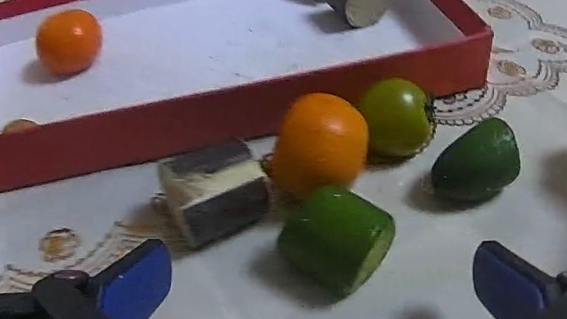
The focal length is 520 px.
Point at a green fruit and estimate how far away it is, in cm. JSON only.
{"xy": [481, 161], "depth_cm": 20.2}
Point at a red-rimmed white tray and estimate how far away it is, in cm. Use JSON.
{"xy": [211, 45], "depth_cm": 32.8}
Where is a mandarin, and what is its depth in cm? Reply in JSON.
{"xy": [67, 39], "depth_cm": 28.6}
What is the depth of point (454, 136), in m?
0.250
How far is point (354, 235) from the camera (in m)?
0.167
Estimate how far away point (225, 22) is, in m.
0.352
